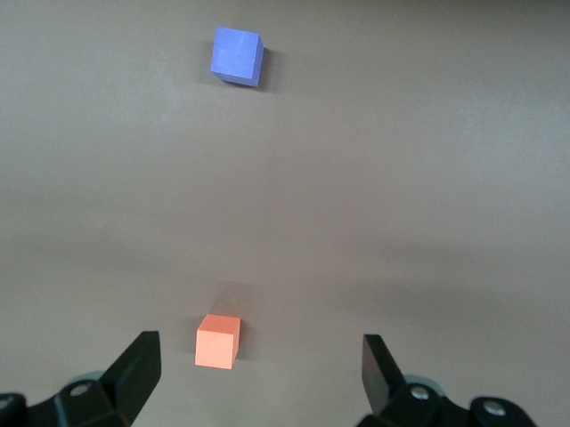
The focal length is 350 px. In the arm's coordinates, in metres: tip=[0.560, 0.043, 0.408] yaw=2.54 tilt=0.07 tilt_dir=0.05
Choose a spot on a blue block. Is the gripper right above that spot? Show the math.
Blue block: pixel (238, 49)
Going straight down, the gripper lands at: (291, 212)
Offset right in the picture ≈ -0.068 m
Offset up in the picture ≈ 0.237 m
Picture right, in the arm's axes = (cos(yaw), sin(yaw)) = (cos(2.54), sin(2.54)) = (-0.824, 0.566)
Picture up, in the arm's axes = (-sin(yaw), cos(yaw)) = (-0.566, -0.824)
Move = offset right × picture right + offset up × picture up = -0.068 × (-0.824, 0.566) + 0.237 × (-0.566, -0.824) = (-0.078, -0.234) m
Goal = tip + move = (0.560, 0.043) + (-0.078, -0.234) = (0.482, -0.191) m
Distance to move = √((-0.078)² + (-0.234)²) = 0.247 m
Lined up (within 0.02 m)? 0.247 ≥ 0.02, so no
